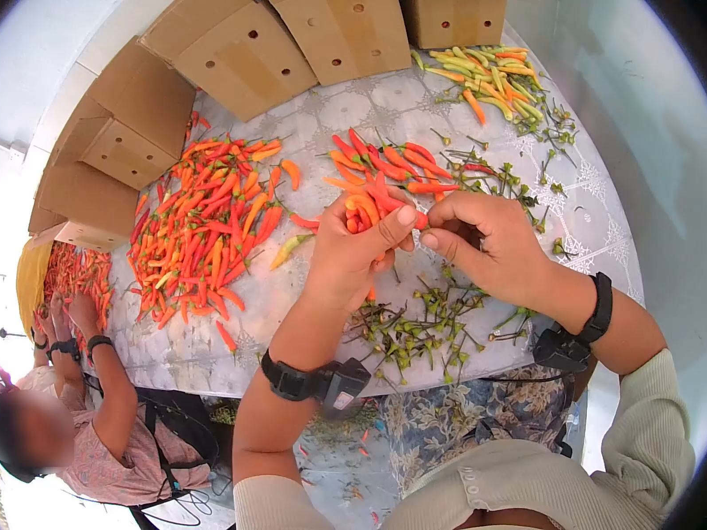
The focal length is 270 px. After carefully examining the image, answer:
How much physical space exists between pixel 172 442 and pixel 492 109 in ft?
3.177

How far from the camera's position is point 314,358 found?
9.23 inches

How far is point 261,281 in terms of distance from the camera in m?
0.331

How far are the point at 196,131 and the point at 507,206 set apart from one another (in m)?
0.578

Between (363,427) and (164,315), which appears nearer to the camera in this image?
(164,315)

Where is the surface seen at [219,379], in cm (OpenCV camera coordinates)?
(-18.3, 15.9, 31.9)

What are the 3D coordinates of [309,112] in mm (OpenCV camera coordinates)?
(-63, -234, 367)

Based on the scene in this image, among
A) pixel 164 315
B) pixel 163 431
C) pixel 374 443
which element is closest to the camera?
pixel 164 315

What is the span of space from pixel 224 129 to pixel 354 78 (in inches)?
9.96

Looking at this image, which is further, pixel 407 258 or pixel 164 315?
pixel 164 315

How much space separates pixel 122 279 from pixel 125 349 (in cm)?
15.4

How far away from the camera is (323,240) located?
0.713 feet

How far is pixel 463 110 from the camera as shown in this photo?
300 millimetres

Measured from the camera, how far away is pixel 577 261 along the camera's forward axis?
23.2cm

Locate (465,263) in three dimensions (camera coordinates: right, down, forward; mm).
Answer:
(86, -1, 196)

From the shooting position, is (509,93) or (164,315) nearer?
(509,93)

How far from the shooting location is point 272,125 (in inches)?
15.18

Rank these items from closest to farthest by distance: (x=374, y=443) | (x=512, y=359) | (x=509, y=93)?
(x=512, y=359)
(x=509, y=93)
(x=374, y=443)

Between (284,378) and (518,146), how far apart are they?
1.233ft

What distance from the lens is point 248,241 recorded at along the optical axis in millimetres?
339

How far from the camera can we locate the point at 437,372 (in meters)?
0.257

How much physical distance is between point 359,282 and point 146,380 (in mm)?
462

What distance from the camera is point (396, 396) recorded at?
53.1 centimetres
